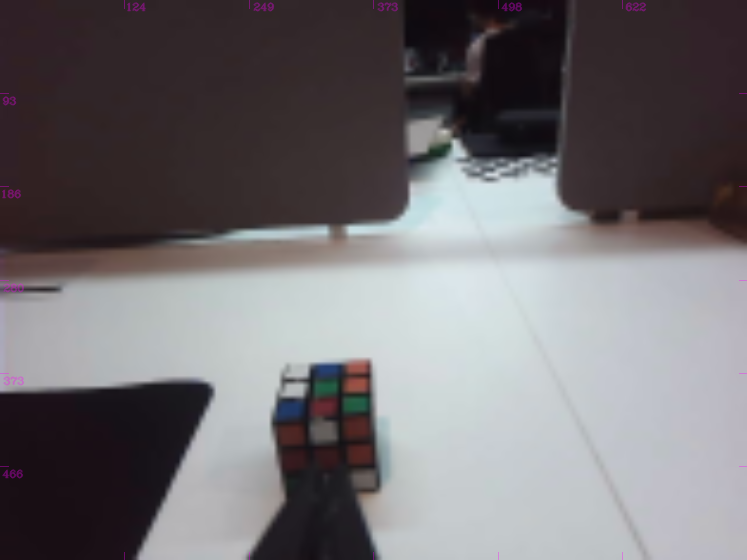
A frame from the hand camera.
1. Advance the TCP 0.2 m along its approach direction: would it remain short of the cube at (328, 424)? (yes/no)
No.
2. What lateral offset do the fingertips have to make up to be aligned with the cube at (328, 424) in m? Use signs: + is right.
-0.024
